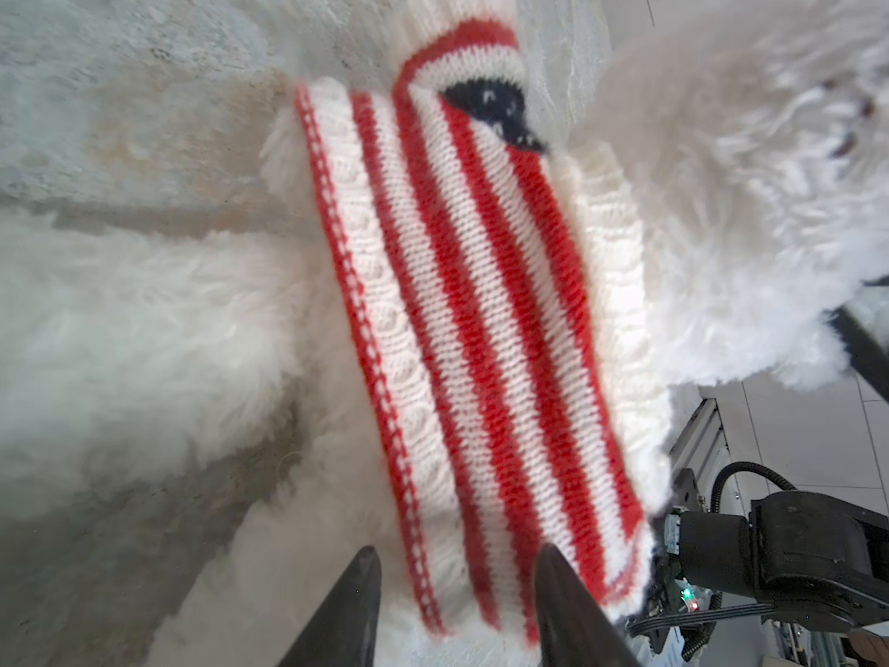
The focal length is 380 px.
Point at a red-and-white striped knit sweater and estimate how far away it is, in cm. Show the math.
Location: (489, 276)
Opposite edges: (354, 341), (641, 271)
Apparent size = sqrt((641 - 354)^2 + (341 - 271)^2) = 295 px
Physical size ≈ 7.6 cm
Distance = focal length * physical size / apparent size = 380 * 7.6 / 295 = 9.8 cm
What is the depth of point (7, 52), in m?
0.117
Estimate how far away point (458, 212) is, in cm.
10.0
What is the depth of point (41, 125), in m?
0.120
